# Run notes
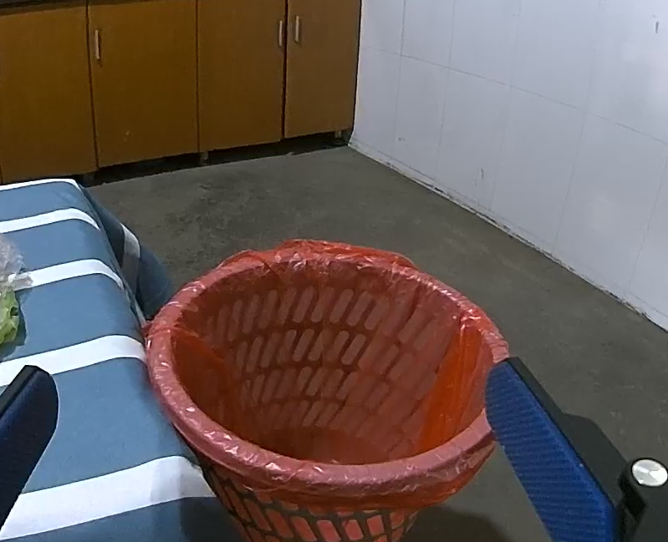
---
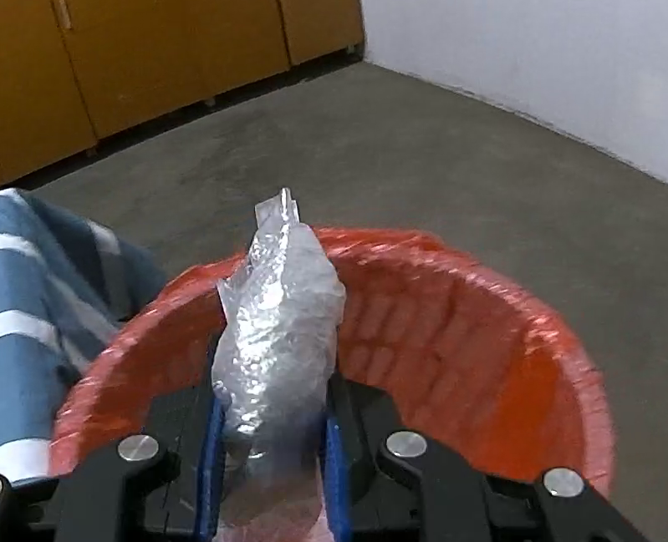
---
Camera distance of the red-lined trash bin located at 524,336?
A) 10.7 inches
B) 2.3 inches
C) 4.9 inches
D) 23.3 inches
A

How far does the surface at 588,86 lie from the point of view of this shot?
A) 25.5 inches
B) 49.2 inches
B

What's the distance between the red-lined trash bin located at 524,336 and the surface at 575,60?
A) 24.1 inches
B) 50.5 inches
B

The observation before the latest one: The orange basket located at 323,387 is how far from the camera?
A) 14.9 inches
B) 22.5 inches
B

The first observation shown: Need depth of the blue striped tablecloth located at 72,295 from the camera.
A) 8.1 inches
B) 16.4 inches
B

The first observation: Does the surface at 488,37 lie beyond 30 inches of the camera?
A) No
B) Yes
B

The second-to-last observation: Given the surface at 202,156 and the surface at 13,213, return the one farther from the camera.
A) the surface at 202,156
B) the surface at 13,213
A

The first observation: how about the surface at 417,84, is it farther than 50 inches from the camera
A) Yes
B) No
A

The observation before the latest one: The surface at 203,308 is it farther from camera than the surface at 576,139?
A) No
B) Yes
A

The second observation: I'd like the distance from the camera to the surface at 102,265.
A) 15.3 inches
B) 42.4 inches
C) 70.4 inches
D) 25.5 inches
D

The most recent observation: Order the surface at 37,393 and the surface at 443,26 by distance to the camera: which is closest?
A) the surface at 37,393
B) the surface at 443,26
A

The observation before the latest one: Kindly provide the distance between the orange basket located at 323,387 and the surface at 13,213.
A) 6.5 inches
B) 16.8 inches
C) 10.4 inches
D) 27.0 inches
B

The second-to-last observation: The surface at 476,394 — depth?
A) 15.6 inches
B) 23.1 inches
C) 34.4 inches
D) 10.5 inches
A

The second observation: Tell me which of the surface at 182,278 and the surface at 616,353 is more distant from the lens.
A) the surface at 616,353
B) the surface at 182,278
A

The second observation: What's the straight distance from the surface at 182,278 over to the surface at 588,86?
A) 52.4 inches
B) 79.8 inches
A

